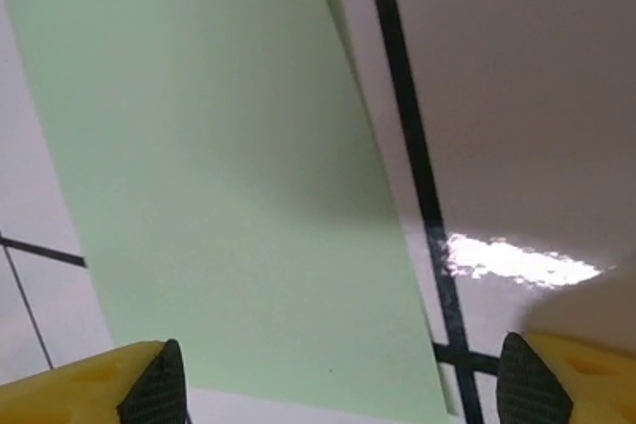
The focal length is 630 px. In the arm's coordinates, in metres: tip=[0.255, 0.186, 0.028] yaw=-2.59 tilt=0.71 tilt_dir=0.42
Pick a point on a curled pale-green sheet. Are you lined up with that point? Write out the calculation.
Curled pale-green sheet: at (196, 97)
Spot straight below the gripper: (411, 311)
Offset right in the picture: about -0.050 m
Offset up in the picture: about 0.029 m
Picture right, in the arm's axes = (cos(yaw), sin(yaw)) = (cos(-2.59), sin(-2.59)) = (-0.852, -0.524)
Picture up, in the arm's axes = (-sin(yaw), cos(yaw)) = (0.524, -0.852)
Move = offset right * picture right + offset up * picture up = -0.050 * (-0.852, -0.524) + 0.029 * (0.524, -0.852) = (0.058, 0.001) m
Goal = tip + move = (0.255, 0.186) + (0.058, 0.001) = (0.313, 0.187) m
Length of the move = sqrt(0.058^2 + 0.001^2) = 0.058 m
Lined up (within 0.02 m)? 0.058 >= 0.02, so no
